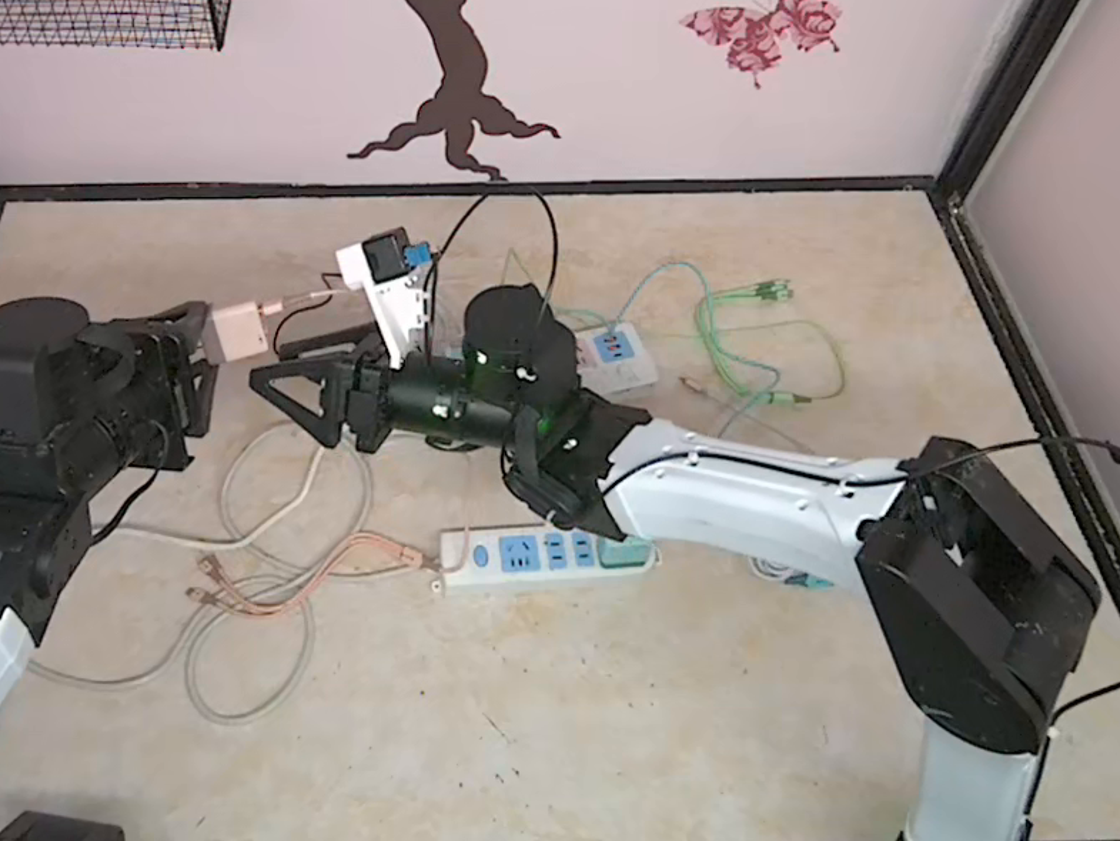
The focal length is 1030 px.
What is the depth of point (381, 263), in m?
0.710
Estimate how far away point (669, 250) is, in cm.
118.1
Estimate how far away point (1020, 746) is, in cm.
49.0
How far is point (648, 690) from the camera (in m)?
0.871
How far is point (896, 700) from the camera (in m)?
0.857
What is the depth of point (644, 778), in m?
0.825
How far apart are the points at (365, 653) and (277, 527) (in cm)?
14.2
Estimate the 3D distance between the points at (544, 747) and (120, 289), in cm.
65.0
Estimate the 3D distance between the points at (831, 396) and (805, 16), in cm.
41.5
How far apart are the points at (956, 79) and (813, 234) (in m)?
0.249
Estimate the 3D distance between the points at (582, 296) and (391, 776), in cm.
53.3
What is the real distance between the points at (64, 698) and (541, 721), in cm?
39.8
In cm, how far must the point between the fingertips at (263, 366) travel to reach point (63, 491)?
22.6
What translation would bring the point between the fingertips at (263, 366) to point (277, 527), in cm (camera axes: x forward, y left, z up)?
19.5, 1.7, -16.4
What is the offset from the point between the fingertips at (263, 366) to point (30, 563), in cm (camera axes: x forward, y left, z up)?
-24.9, 7.7, -7.8
